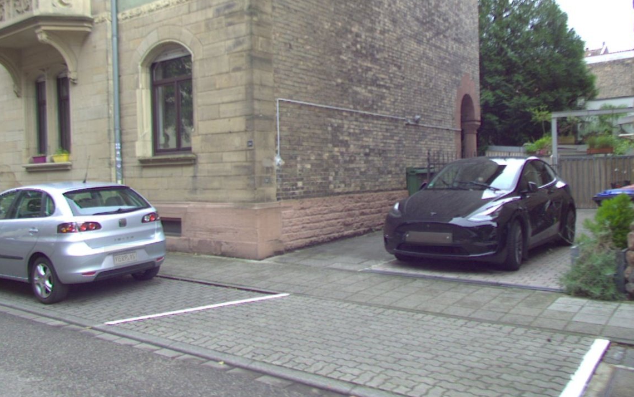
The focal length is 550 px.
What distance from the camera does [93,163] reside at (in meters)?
11.4

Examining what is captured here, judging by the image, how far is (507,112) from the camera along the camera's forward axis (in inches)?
969

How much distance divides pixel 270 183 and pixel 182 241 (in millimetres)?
2044

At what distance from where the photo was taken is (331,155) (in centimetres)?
1075

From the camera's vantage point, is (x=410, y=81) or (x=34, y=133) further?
(x=410, y=81)

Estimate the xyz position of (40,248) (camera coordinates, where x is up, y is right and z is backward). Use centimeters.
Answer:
(-59, -335, -678)

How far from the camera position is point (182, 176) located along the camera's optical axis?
1009 centimetres

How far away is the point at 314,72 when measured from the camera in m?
10.3

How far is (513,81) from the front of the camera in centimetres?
2710

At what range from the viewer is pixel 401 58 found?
13150mm

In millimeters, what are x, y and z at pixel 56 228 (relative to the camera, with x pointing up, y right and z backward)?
(-350, -3124, -6688)

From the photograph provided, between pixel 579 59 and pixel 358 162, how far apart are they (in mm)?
18098

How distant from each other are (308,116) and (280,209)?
1859 millimetres

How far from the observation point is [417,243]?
7.66 metres

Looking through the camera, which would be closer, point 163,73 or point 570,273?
point 570,273

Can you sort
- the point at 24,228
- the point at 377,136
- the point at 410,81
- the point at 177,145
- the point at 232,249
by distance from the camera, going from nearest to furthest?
the point at 24,228
the point at 232,249
the point at 177,145
the point at 377,136
the point at 410,81

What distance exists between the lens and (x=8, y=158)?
13544 millimetres

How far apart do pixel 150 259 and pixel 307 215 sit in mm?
3350

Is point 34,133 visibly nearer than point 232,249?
No

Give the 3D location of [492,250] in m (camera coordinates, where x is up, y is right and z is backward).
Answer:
(-0.65, 2.27, -7.19)

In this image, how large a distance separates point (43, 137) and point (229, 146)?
6493mm

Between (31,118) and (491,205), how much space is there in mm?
10892

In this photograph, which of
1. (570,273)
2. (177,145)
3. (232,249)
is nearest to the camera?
(570,273)
